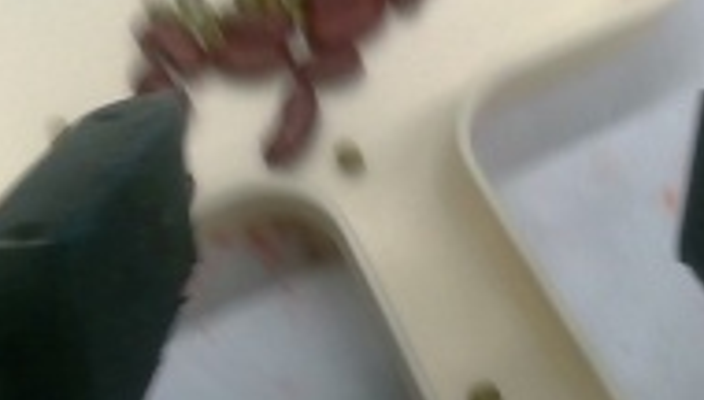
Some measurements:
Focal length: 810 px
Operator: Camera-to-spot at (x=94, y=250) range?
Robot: Seen from the camera, the spot at (x=94, y=250) lies at a depth of 7.8 centimetres.
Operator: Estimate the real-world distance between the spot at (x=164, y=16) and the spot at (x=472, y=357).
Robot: The distance of the spot at (x=164, y=16) from the spot at (x=472, y=357) is about 9.3 centimetres.
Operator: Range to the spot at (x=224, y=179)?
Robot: The range from the camera to the spot at (x=224, y=179) is 15.6 centimetres.
